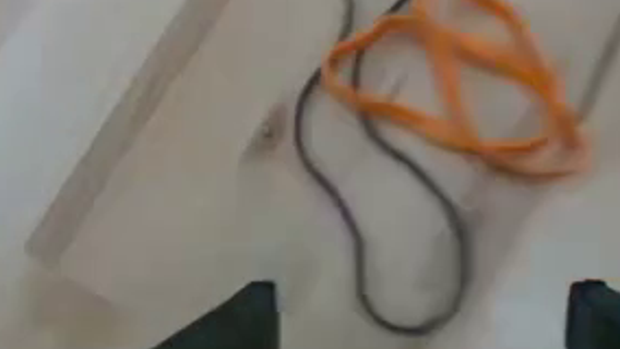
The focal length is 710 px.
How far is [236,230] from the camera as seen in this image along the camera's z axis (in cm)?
21.5

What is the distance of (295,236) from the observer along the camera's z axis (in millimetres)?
213

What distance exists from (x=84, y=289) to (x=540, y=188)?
14.0cm

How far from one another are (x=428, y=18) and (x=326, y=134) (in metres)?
0.051

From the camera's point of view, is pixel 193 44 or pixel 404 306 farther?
pixel 193 44

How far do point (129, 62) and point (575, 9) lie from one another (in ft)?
0.474

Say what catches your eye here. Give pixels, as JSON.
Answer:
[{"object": "dark band", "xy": [413, 169]}, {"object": "orange band", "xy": [455, 73]}]

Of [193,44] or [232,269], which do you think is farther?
[193,44]

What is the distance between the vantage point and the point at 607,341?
88 mm

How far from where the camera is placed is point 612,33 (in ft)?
0.724

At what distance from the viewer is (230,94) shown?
0.743ft

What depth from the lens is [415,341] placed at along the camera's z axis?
201 mm

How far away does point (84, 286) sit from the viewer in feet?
0.705

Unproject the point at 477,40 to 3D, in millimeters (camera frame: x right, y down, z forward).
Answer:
(54, -43, 224)

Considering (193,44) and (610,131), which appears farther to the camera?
(193,44)

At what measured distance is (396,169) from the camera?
21.5 centimetres

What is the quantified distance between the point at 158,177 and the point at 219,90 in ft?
0.110

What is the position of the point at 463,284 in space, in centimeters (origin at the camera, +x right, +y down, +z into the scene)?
(4.5, 3.2, 20.4)
